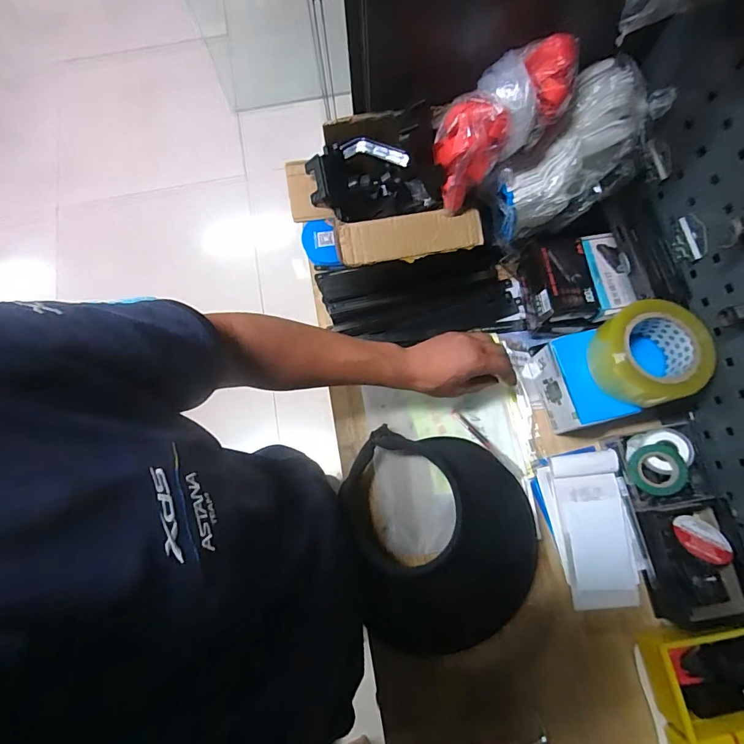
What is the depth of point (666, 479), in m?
0.553
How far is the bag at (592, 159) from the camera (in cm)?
56.7
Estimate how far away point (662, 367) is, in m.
0.493
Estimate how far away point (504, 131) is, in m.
0.477
